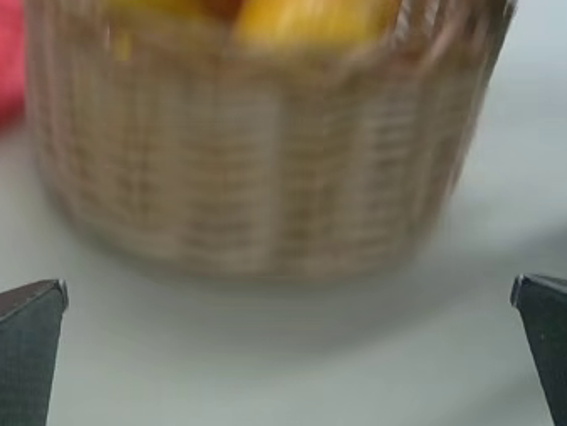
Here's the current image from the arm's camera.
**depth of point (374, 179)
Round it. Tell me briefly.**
That's 24 cm.

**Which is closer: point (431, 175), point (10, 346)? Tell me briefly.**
Point (10, 346) is nearer the lens.

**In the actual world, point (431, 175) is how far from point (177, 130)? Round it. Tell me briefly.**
Close to 10 cm.

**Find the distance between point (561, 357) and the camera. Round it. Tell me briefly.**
Roughly 9 cm.

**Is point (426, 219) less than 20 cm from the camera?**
no

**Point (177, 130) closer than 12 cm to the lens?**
no

